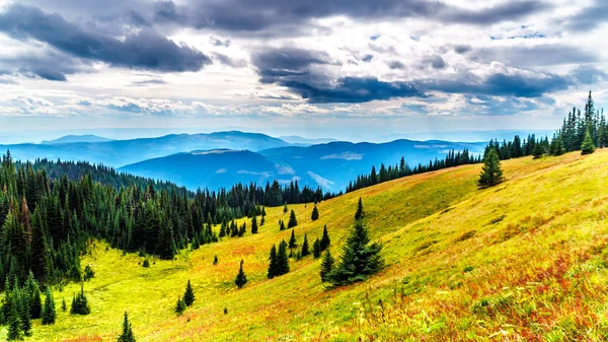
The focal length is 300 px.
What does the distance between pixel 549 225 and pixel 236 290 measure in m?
48.7

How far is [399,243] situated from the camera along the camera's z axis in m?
36.8

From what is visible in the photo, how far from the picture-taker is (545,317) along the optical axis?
6.52m

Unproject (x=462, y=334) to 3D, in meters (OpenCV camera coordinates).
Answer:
(3.54, 3.64, 6.80)

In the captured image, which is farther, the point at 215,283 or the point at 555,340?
the point at 215,283

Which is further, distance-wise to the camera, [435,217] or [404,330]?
[435,217]

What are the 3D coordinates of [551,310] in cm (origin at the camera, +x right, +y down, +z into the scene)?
(556, 311, 684)

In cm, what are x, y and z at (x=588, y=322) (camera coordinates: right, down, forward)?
(481, 256, 516)

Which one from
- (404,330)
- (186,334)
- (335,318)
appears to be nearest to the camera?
(404,330)

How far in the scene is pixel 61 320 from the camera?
49031mm

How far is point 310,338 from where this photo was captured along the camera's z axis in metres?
11.3

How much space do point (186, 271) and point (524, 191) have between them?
7347 cm

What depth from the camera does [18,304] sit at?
1768 inches

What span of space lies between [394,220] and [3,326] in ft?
217

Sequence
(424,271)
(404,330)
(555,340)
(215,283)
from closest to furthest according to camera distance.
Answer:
(555,340)
(404,330)
(424,271)
(215,283)

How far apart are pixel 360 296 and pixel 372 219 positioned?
5176cm

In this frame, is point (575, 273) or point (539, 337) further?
point (575, 273)

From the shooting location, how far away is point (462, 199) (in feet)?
194

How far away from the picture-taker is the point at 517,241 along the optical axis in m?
18.8

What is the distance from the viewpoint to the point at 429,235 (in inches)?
1348

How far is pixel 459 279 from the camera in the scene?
15828mm

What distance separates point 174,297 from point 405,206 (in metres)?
52.7

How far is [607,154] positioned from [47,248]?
116 m
